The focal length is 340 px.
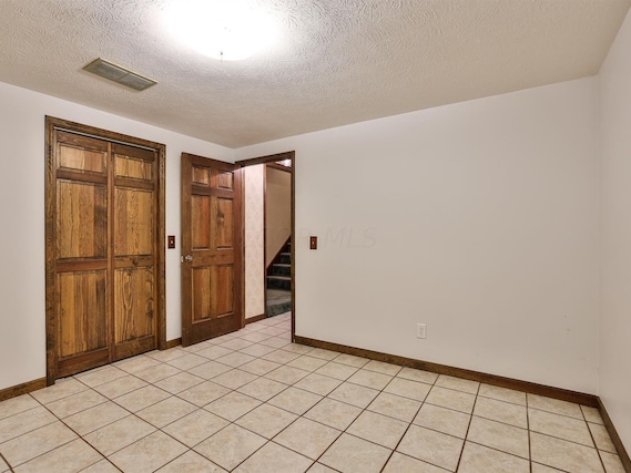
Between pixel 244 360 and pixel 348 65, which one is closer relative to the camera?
pixel 348 65

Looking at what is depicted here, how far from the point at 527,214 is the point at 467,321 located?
0.99m

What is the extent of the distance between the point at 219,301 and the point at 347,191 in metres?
2.06

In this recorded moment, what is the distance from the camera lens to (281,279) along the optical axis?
20.9 feet

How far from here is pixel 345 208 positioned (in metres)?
3.62

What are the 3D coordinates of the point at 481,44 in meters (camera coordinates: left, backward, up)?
(-0.99, -2.08, 1.15)

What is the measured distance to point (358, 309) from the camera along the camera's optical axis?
3.53m

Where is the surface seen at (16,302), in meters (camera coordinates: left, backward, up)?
(2.31, -2.57, -0.51)

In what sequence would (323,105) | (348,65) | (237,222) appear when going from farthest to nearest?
1. (237,222)
2. (323,105)
3. (348,65)

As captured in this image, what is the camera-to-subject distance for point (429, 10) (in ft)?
5.75

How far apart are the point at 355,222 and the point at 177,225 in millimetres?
1969

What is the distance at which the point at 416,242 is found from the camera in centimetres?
318

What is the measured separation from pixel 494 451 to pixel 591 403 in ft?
3.50

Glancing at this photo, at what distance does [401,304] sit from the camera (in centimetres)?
326

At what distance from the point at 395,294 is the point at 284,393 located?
1369 mm

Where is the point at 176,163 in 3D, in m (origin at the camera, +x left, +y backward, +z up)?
(1.55, -3.78, 0.82)

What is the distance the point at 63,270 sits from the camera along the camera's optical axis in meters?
2.88

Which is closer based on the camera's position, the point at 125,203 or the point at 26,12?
the point at 26,12

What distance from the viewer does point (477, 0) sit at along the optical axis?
169cm

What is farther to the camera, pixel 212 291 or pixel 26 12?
pixel 212 291

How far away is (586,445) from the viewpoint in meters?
2.05

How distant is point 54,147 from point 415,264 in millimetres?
3283

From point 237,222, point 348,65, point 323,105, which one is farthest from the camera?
point 237,222
